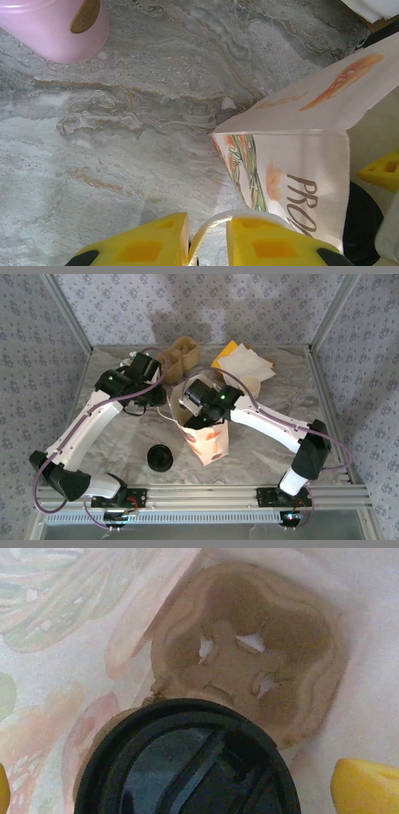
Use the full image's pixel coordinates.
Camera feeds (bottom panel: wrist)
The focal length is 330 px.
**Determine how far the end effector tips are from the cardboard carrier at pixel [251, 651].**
17.3 cm.

